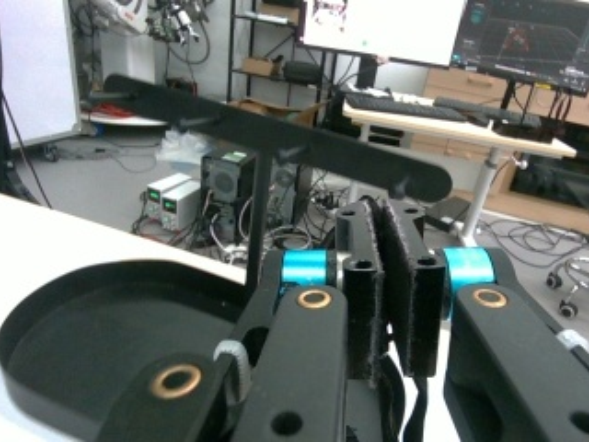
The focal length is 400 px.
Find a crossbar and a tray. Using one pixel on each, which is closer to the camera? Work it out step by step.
Crossbar: at (267, 135), depth ≈ 25.5 cm
Tray: at (83, 339), depth ≈ 31.2 cm
Comparison: 25.5 < 31.2
Closer to the camera: crossbar
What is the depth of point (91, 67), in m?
2.652
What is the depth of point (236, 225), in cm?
161.9
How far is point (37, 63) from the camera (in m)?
1.919
